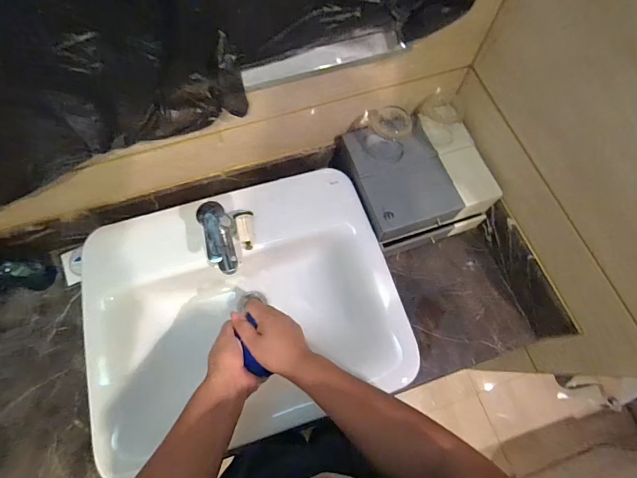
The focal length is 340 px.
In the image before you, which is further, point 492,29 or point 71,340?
point 71,340

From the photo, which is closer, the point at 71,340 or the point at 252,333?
the point at 252,333

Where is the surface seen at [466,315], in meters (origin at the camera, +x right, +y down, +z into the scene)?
(0.302, 0.156, 0.688)

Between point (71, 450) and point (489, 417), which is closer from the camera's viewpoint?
point (71, 450)

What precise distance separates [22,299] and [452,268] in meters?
0.89

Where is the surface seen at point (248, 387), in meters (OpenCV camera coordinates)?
(-0.091, 0.194, 0.438)

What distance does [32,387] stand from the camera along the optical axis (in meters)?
0.62

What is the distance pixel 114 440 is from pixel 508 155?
2.656 feet

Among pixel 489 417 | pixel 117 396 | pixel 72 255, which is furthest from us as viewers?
pixel 489 417

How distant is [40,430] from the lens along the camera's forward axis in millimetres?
598

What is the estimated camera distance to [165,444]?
0.36m

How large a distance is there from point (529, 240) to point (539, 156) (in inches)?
6.25

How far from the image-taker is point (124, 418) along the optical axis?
53.6cm

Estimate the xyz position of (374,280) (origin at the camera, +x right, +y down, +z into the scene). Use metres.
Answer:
(0.104, 0.078, 0.630)

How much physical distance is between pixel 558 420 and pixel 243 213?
1.22 m

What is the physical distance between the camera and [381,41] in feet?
1.64

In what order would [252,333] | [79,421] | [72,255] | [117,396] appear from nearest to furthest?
[252,333], [117,396], [79,421], [72,255]

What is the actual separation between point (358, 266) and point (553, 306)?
0.35 metres

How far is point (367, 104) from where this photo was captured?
2.164ft

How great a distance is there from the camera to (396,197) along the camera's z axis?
0.64m

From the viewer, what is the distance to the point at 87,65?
0.36m

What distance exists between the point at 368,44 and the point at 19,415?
86.5cm

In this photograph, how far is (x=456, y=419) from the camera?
1.15 metres
